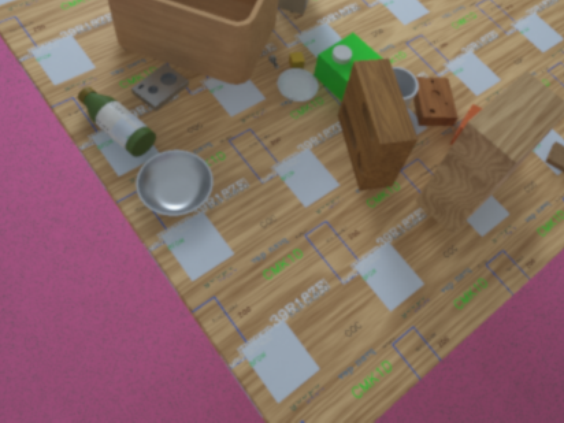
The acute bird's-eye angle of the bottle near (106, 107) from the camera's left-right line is 41 deg.
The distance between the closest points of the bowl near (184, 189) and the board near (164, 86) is 0.100 m.
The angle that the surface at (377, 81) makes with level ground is 0 deg.
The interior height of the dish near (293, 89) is 0.011 m.
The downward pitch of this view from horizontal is 64 deg.
